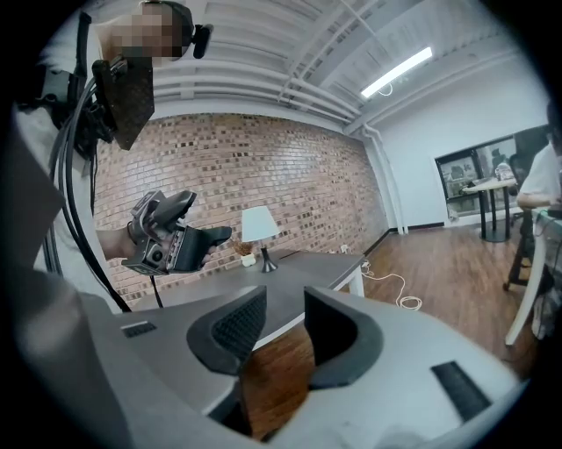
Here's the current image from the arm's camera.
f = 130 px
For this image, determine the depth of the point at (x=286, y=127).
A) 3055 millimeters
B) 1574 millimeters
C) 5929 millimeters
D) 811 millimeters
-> B
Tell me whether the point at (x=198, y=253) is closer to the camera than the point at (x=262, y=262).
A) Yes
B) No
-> A
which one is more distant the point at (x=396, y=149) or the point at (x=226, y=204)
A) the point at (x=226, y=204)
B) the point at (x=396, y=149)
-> B
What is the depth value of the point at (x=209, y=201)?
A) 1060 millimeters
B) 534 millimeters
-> A
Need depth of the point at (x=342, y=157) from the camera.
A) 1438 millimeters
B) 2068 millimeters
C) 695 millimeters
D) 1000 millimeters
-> B
